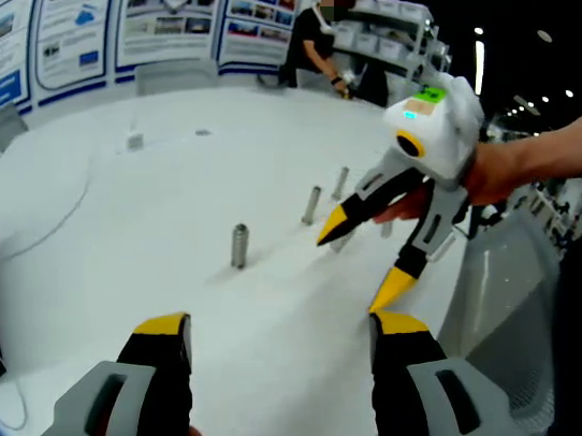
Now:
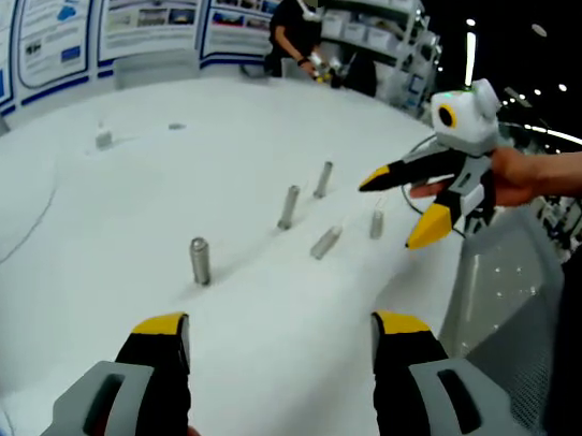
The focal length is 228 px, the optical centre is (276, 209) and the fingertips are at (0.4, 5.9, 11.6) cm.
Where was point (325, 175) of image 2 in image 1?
[342, 179]
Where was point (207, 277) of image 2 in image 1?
[243, 261]
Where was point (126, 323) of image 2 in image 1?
[150, 310]
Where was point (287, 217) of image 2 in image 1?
[309, 214]
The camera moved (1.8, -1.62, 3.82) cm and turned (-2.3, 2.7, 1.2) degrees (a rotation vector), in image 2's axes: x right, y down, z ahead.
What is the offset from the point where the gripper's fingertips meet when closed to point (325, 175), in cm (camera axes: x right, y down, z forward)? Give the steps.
Same point in image 1: (342, 179)
Lens distortion: small
With the camera's turn undone = (342, 179) rotated by (2.3, -2.7, -1.2) degrees = (330, 169)
Shift in y = 169 - 175 = -6 px, too small to triangulate
Depth ≈ 32.1 cm
Right of the camera ≈ 7.1 cm
Down from the camera ≈ -4.9 cm
Offset = (right, down, depth) - fingertips = (7.1, -4.9, 32.1) - (0.4, 5.9, 11.6) = (6.7, -10.8, 20.5) cm
Is that point where the fingertips would close? no
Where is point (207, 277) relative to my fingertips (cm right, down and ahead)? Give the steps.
Same point in image 1: (243, 261)
Lens distortion: too large to triangulate
Depth ≈ 19.9 cm
Right of the camera ≈ -6.4 cm
Down from the camera ≈ 6.3 cm
Offset = (right, down, depth) - fingertips = (-6.4, 6.3, 19.9) - (0.4, 5.9, 11.6) = (-6.8, 0.4, 8.3) cm
Is that point where the fingertips would close? no
